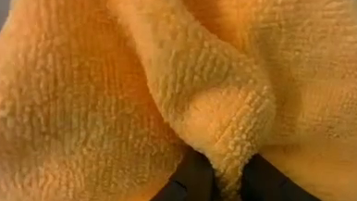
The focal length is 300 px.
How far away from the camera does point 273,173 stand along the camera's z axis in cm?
7.7

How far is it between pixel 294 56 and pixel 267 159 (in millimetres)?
35

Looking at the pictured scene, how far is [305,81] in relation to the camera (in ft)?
0.324

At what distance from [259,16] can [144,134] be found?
5.3 centimetres

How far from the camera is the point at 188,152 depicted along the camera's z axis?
0.102 metres

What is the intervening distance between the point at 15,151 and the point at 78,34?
0.044 meters

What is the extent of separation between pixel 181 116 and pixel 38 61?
4.7 cm

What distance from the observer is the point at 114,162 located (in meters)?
0.104

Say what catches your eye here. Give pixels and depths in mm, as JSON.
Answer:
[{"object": "orange towel", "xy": [226, 148], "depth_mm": 84}]

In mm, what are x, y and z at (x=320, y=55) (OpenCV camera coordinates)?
(47, -15, 97)

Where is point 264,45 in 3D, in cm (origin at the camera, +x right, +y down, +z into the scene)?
(2.8, -1.8, 9.4)

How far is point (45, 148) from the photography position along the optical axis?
0.102 metres

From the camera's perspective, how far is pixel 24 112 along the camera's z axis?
0.096 m

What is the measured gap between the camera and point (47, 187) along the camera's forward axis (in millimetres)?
103

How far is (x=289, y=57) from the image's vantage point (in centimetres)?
9.7
